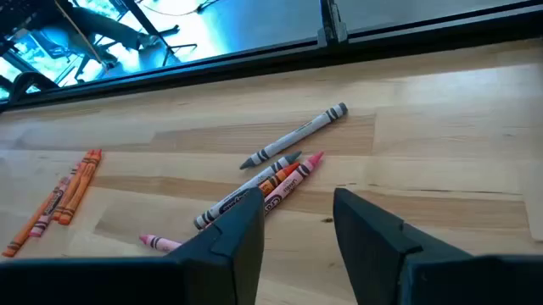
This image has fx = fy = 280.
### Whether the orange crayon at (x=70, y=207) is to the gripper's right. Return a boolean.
False

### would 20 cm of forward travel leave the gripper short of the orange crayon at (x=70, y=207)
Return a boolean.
False

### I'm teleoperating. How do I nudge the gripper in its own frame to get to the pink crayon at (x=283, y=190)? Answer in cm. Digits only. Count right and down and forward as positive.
[-0.6, 3.4, 7.0]

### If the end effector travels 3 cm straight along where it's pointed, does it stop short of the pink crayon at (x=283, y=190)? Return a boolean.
True

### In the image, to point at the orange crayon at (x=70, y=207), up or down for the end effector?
down

